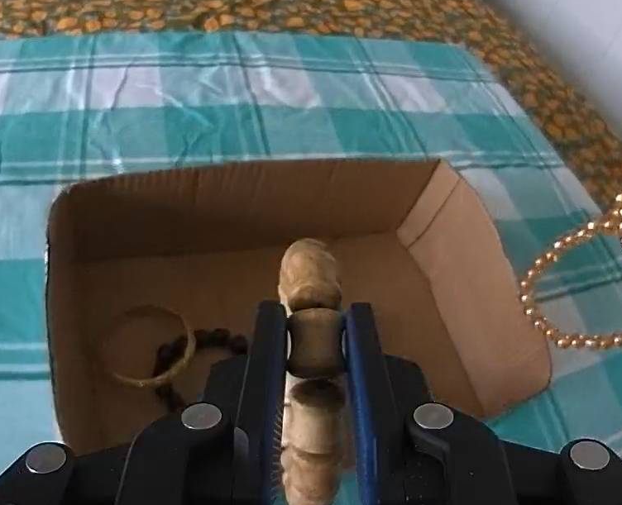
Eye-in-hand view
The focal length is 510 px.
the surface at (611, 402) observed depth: 16in
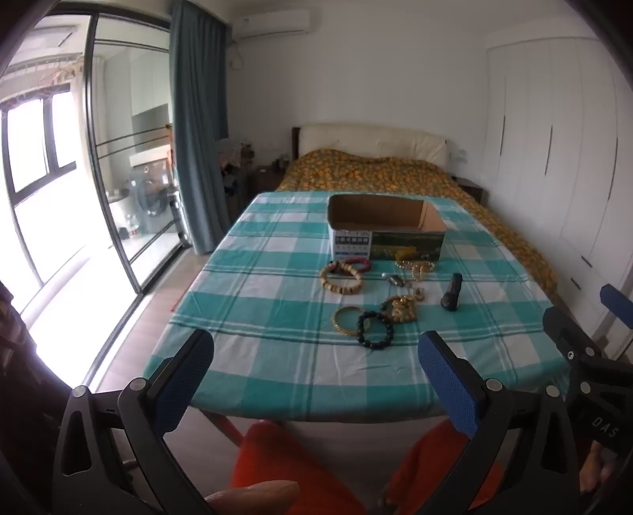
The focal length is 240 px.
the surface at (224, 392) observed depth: 12in
